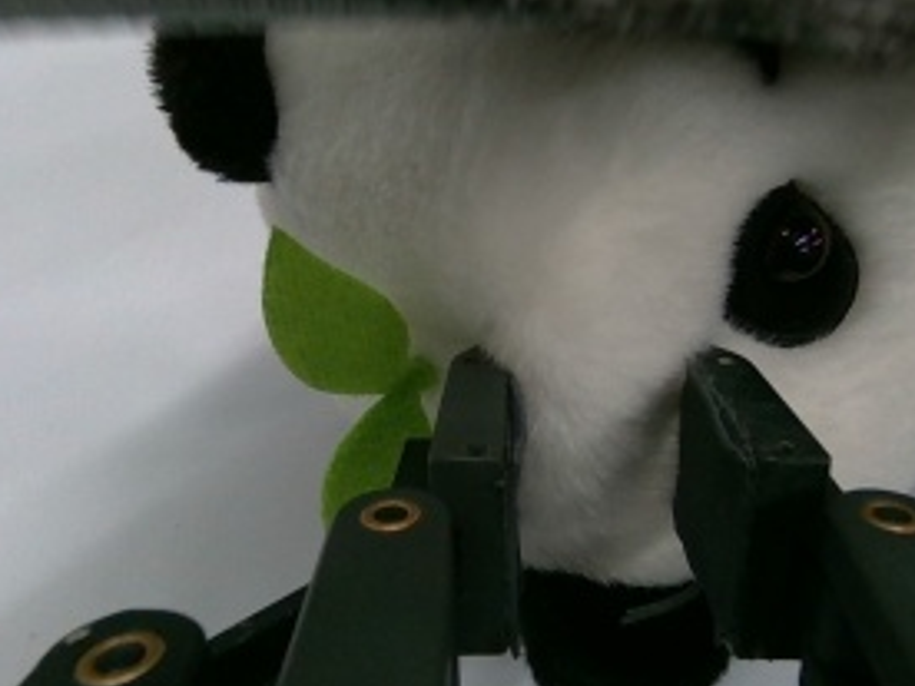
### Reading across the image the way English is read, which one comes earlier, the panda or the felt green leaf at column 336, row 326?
the felt green leaf

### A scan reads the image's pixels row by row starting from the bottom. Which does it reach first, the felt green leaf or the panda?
the felt green leaf

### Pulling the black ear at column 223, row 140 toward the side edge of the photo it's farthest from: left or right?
right

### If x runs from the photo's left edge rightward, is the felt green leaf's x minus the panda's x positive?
no

